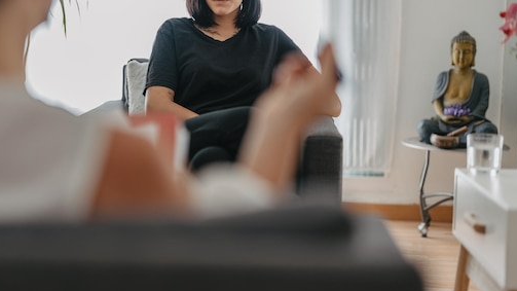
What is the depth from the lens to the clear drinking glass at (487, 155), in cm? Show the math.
Edges: (484, 133), (485, 172)
Physical size across the line of sight ≈ 11.3 cm
Size in pixels = sqrt((485 - 484)^2 + (172 - 133)^2) = 39 px
Focal length ≈ 730 px
Depth = focal length * physical size / size in pixels = 730 * 11.3 / 39 = 211.5 cm
